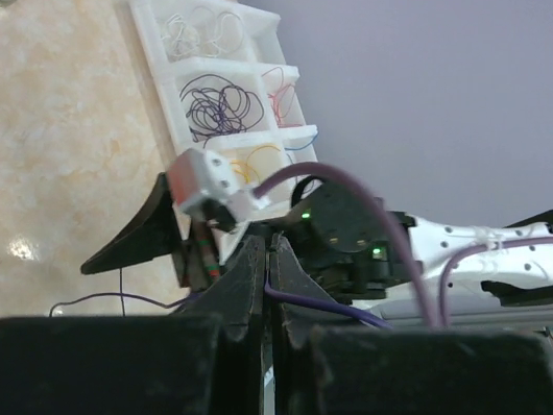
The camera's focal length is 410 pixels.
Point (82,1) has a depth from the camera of 0.543 m.
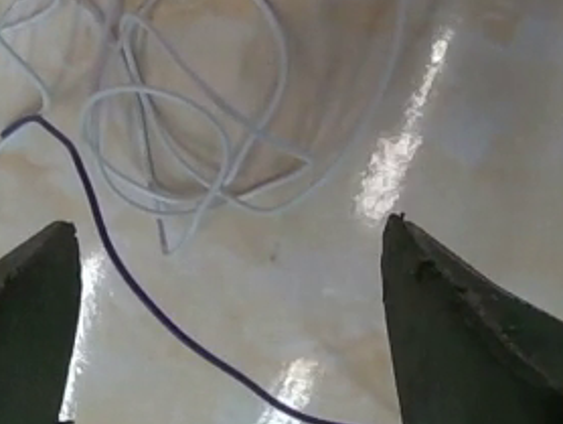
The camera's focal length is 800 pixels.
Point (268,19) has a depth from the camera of 0.185 m.
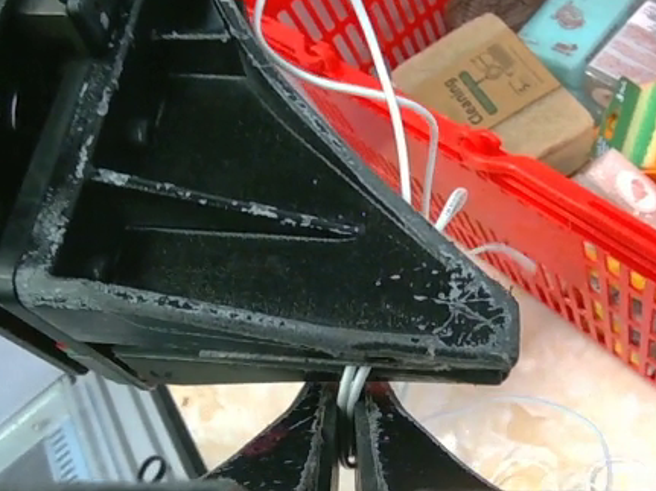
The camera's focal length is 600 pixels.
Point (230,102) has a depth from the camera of 0.128 m.
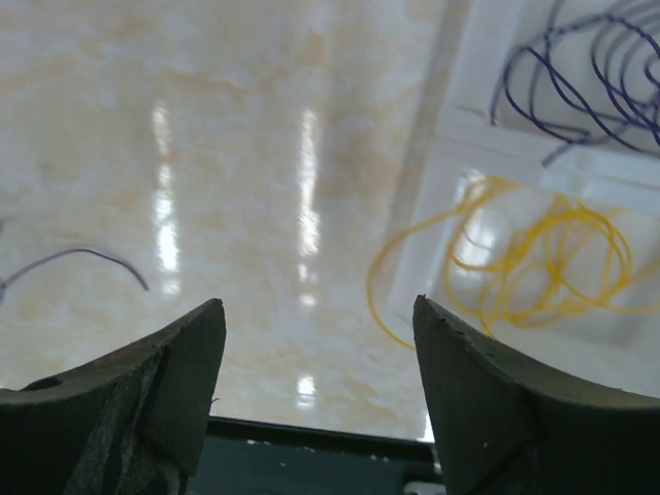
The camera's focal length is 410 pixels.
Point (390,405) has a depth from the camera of 0.311 m.
